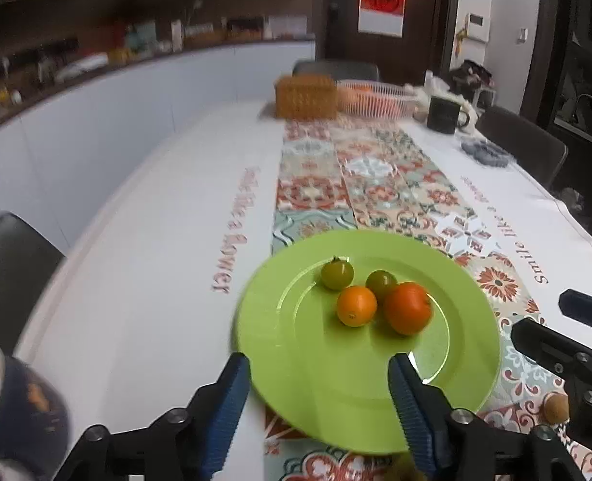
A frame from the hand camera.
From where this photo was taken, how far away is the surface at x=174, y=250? 32.6 centimetres
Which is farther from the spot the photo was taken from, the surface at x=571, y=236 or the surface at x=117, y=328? the surface at x=571, y=236
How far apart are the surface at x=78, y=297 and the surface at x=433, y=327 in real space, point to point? 37.5 centimetres
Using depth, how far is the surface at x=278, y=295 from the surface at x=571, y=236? 51.6 centimetres
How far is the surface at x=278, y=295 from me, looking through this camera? 24.8 centimetres
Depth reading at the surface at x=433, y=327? 22.7 centimetres
